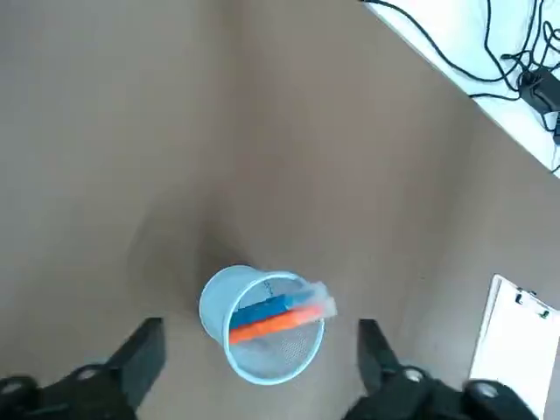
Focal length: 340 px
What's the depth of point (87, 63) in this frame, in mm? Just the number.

305

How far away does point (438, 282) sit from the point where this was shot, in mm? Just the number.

502

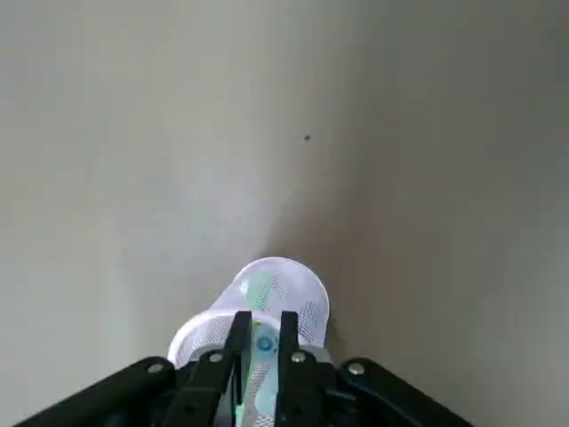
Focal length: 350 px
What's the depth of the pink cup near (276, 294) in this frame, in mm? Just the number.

219

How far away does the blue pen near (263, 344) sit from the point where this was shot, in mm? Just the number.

176

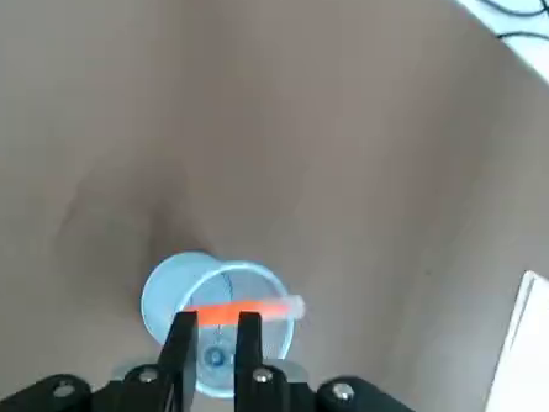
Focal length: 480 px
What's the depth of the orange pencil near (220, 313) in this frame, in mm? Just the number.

186

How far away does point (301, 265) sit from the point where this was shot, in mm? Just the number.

465

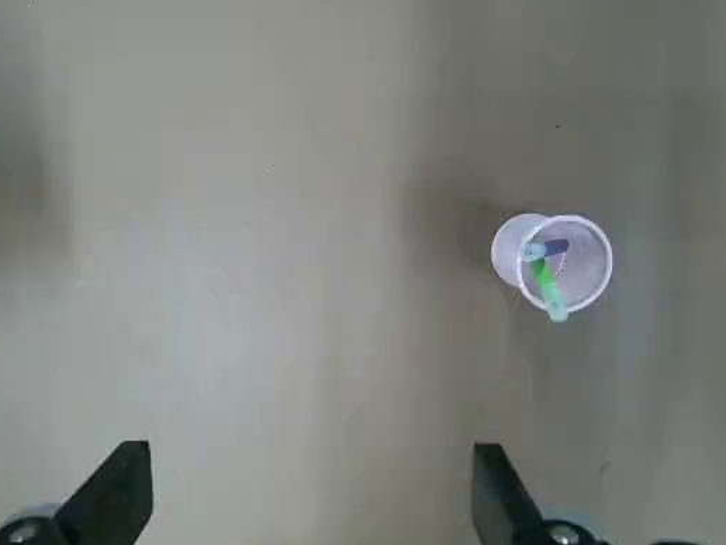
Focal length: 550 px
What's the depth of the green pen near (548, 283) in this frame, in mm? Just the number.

521

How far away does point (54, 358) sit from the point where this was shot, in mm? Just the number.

597

